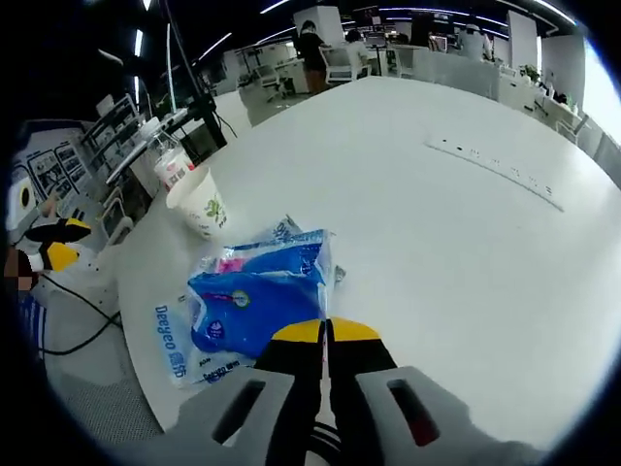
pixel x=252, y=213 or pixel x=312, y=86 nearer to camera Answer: pixel x=252, y=213
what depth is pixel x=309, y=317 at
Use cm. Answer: 14.2 cm
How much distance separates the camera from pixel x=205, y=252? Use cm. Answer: 24.4 cm
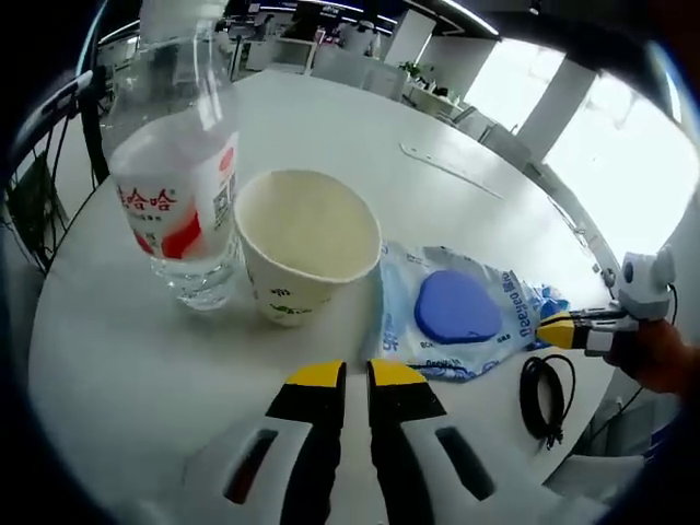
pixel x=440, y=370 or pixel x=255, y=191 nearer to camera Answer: pixel x=255, y=191
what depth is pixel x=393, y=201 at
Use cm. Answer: 28.2 cm
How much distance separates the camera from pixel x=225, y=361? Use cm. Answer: 11.8 cm
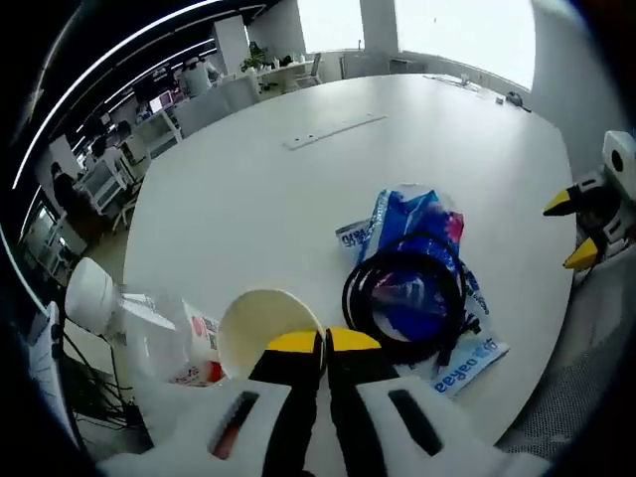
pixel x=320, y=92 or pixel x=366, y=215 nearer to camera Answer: pixel x=366, y=215
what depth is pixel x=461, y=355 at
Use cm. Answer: 14.0 cm
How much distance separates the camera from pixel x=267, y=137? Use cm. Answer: 48.7 cm
